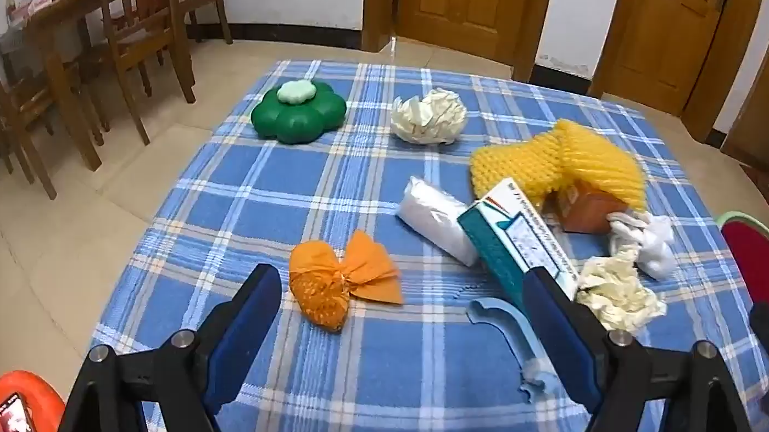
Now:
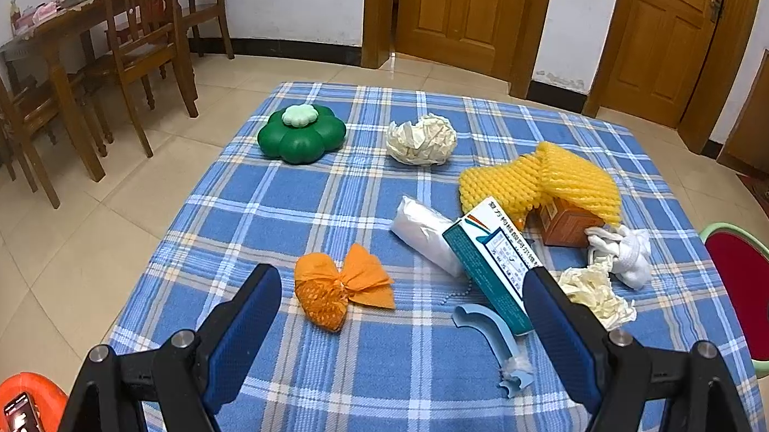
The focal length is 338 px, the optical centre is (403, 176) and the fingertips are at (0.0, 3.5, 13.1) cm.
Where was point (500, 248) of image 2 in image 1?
[522, 235]
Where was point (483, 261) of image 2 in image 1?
[504, 249]
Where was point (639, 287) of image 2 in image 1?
[662, 277]
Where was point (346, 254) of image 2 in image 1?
[348, 242]
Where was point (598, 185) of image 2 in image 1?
[622, 167]
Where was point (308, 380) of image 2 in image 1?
[306, 386]
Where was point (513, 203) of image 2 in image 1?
[531, 186]
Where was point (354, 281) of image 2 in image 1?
[357, 272]
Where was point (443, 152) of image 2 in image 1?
[452, 130]
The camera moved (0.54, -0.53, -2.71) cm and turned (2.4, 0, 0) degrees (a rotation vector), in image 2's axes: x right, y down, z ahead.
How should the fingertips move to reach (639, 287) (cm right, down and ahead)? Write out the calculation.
In image 1: (662, 277)
Lens distortion: too large to triangulate
Estimated depth ≈ 22.6 cm
Right of the camera ≈ 20.2 cm
Down from the camera ≈ 9.5 cm
Offset = (right, down, depth) − fingertips = (20.2, 9.5, 22.6) − (0.0, 3.5, 13.1) = (20.2, 6.0, 9.5) cm
Between the fingers? no
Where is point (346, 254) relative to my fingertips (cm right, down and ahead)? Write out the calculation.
In image 1: (348, 242)
Lens distortion: small
With the camera's turn undone = (348, 242) rotated by (-2.4, 0, 0) degrees = (347, 257)
Disparity in y = 257 − 254 = 3 px, too small to triangulate
Estimated depth ≈ 24.2 cm
Right of the camera ≈ -4.2 cm
Down from the camera ≈ 5.7 cm
Offset = (right, down, depth) − fingertips = (-4.2, 5.7, 24.2) − (0.0, 3.5, 13.1) = (-4.2, 2.2, 11.1) cm
Between the fingers? no
